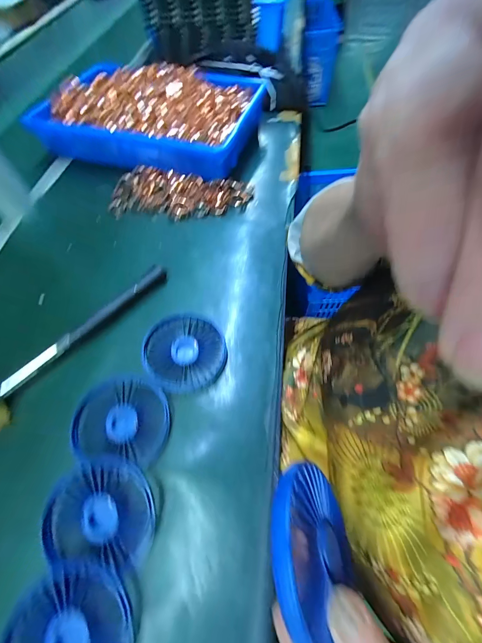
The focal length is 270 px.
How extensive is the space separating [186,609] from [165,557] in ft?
0.119

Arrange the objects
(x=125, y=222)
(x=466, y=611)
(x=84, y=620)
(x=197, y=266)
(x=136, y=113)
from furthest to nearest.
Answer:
(x=136, y=113) > (x=125, y=222) > (x=197, y=266) > (x=84, y=620) > (x=466, y=611)

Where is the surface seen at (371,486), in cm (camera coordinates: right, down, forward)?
(8.3, 10.4, 17.4)

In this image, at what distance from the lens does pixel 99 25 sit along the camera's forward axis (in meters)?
0.910

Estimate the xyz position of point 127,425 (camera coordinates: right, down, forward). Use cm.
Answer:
(-10.8, 10.0, 26.3)

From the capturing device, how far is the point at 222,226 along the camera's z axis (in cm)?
39.8

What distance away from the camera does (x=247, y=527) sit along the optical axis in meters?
0.230

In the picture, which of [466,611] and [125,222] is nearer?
[466,611]

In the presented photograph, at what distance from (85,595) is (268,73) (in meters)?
0.770

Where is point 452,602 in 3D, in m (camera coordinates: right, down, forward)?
(0.104, 0.138, 0.135)

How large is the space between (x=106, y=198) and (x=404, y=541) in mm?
538

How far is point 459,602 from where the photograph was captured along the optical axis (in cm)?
13.3

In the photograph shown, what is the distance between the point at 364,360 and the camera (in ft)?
0.611

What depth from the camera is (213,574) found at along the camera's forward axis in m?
0.217

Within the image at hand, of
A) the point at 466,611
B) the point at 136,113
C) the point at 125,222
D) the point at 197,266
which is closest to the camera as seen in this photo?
the point at 466,611

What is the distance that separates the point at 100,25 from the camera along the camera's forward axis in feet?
3.016

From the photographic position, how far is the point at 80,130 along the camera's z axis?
0.417 m

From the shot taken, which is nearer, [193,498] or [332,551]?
[332,551]

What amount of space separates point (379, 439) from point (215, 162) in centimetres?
41.3

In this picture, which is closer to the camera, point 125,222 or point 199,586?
point 199,586

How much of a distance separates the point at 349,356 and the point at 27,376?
0.312 m

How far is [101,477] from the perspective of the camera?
23.6 cm

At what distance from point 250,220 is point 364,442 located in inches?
12.55
